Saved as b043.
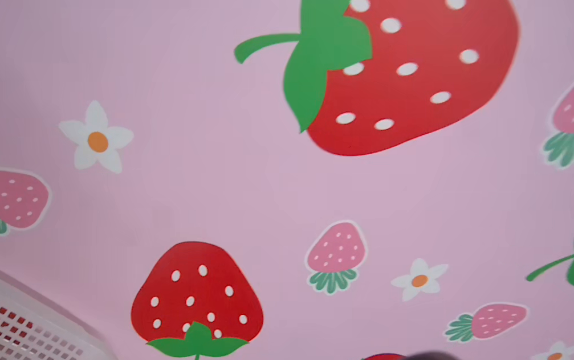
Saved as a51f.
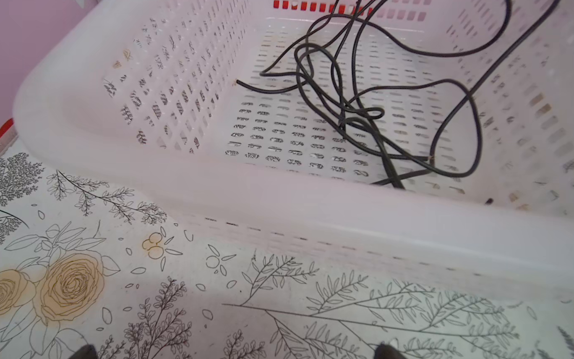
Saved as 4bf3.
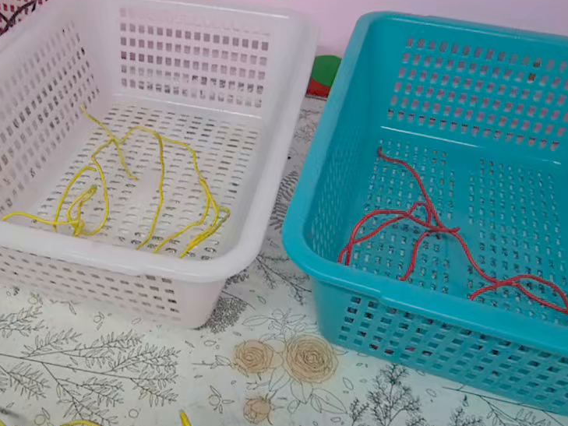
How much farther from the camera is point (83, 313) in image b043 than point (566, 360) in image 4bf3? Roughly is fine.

100 mm

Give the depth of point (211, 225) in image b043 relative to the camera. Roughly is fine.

399 mm

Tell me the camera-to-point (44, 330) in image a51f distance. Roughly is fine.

128 mm

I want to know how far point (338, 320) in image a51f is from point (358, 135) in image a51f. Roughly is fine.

134 mm

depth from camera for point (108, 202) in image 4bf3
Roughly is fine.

446 mm

